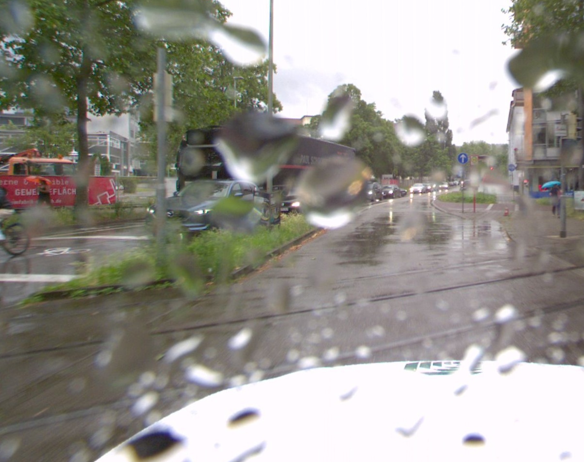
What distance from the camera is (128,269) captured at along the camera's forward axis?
27.3 feet

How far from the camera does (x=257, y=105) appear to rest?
131 feet

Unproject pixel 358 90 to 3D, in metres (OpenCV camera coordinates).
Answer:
(9.33, -19.43, 65.44)

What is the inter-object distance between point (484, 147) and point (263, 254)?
17.1m

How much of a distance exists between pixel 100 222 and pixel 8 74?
6.37 meters

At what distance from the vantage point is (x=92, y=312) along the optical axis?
8.05 metres

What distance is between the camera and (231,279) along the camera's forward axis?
8.29m

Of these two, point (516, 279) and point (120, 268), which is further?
point (120, 268)

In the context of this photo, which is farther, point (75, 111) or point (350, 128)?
point (350, 128)

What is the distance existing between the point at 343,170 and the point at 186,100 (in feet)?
45.4

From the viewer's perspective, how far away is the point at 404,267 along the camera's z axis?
345 inches

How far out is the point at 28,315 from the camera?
7115 mm

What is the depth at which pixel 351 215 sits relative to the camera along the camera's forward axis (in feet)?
71.0

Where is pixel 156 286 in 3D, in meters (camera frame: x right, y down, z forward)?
(-1.86, 0.78, 8.09)

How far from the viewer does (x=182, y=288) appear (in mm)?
8147

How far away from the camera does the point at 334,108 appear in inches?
2727

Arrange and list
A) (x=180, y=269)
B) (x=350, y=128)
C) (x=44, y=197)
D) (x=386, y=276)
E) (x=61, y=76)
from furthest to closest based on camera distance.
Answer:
(x=350, y=128) > (x=44, y=197) > (x=61, y=76) > (x=180, y=269) > (x=386, y=276)

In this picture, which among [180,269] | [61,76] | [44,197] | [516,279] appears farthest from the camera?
[44,197]

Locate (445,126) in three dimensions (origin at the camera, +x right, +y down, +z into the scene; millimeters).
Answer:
(7897, -5319, 23285)

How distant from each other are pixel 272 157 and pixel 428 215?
44.7 feet

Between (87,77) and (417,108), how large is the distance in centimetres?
1419

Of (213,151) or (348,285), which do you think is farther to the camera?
(213,151)

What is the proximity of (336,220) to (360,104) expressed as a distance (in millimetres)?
48390
